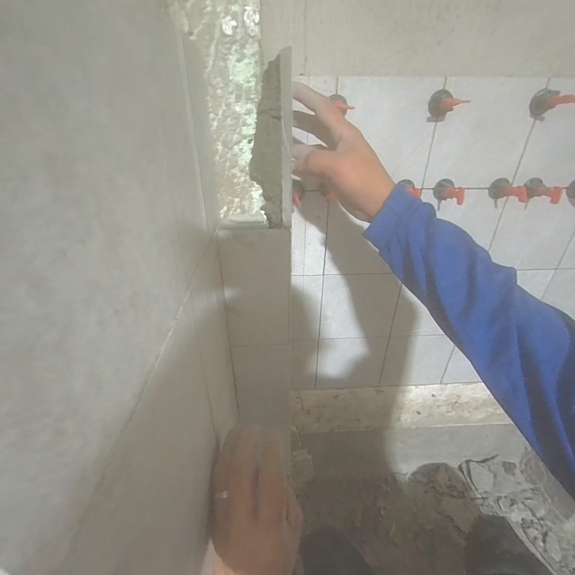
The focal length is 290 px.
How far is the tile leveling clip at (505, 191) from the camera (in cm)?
45.5
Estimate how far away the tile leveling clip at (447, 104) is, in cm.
39.3
